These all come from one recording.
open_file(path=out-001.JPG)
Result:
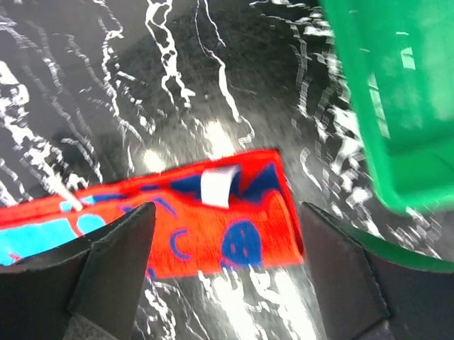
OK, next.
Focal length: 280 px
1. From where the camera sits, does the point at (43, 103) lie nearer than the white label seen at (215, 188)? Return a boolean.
False
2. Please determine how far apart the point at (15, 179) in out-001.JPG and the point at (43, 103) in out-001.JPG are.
About 13.4cm, straight-line.
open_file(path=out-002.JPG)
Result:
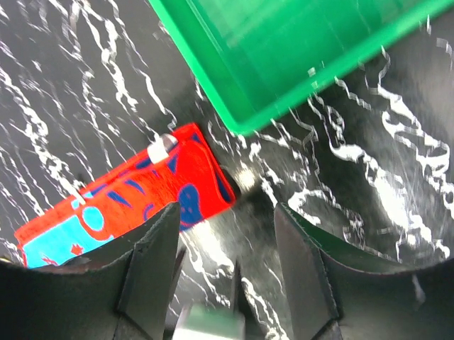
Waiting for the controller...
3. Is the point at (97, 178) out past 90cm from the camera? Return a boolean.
False
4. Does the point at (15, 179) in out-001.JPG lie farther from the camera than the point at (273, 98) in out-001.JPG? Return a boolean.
True
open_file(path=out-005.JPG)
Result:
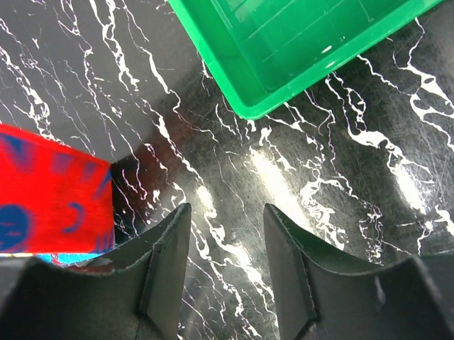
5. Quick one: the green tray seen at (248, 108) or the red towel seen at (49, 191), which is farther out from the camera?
Looks like the red towel.
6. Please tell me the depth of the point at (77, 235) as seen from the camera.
It's about 35.6cm away.
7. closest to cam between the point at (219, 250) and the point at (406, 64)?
The point at (406, 64), it seems.
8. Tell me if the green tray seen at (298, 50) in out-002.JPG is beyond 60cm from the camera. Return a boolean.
False
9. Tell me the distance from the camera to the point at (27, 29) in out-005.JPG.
I'd say 40.3cm.
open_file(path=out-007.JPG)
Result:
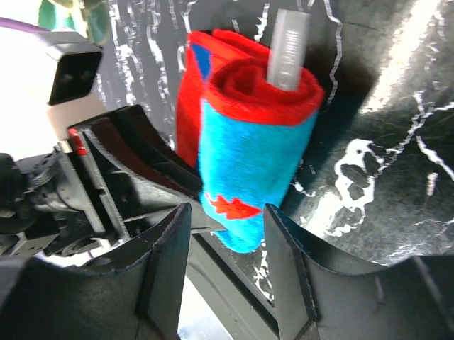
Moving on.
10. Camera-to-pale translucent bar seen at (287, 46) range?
12.2cm, roughly.
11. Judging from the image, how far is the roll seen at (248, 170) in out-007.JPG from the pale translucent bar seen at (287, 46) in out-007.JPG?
That's roughly 6.3cm.
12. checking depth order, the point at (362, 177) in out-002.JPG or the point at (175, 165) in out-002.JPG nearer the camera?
That's the point at (362, 177) in out-002.JPG.
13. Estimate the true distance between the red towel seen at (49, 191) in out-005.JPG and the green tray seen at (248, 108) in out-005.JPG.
It's about 24.8cm.
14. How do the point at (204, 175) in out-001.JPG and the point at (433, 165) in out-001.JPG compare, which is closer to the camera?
The point at (433, 165) in out-001.JPG sits closer.
